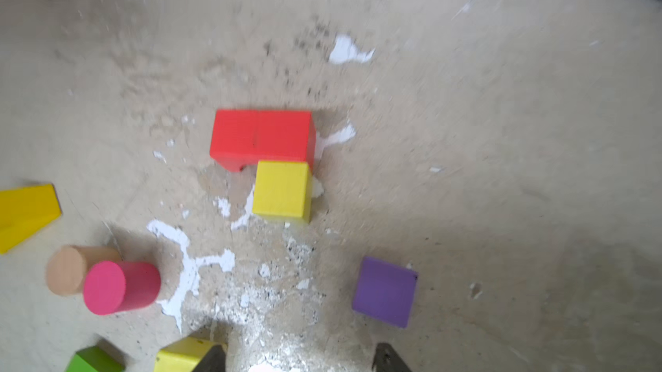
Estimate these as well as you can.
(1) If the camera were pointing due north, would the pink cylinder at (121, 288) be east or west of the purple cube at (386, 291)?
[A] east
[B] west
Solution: [B] west
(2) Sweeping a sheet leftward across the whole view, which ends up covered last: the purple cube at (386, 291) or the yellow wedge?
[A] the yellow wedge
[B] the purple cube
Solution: [A] the yellow wedge
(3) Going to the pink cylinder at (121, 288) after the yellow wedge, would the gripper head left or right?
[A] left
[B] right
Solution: [B] right
